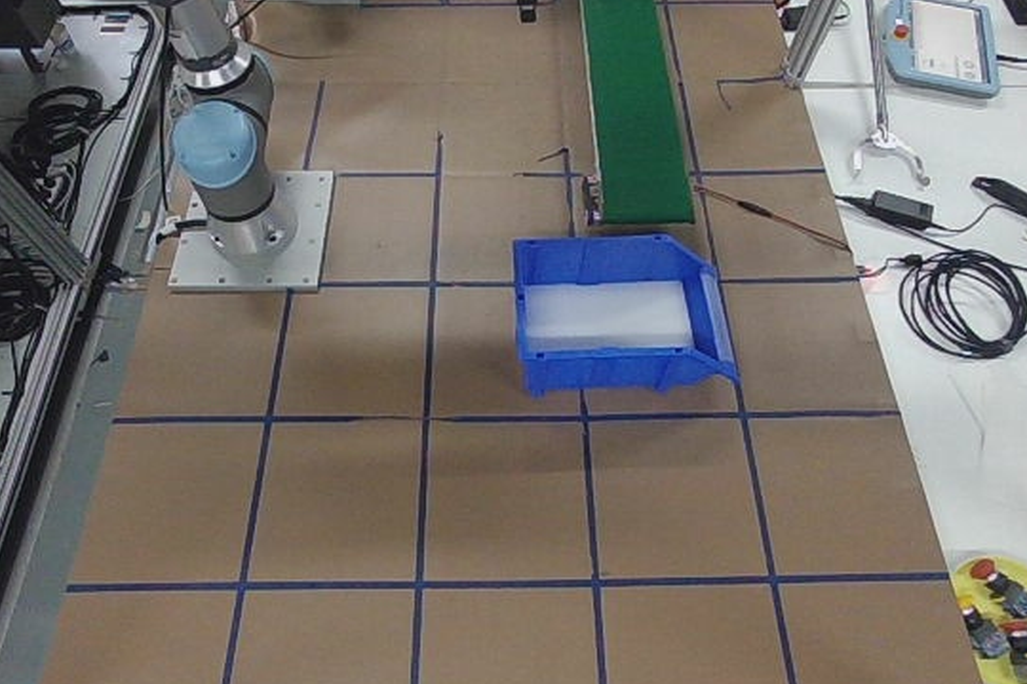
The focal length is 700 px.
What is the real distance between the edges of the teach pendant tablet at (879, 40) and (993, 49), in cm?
24.3
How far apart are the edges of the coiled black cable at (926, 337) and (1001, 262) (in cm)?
21.9
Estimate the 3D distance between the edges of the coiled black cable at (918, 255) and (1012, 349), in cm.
21.7
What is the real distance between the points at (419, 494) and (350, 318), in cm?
31.9
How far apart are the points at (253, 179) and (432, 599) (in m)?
0.669
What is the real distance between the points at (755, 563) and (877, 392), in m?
0.343
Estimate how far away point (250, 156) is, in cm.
104.8
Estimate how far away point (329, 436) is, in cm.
105.1
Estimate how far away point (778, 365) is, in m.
1.100
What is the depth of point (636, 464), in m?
1.026
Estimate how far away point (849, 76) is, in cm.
152.3
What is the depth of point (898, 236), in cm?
131.0
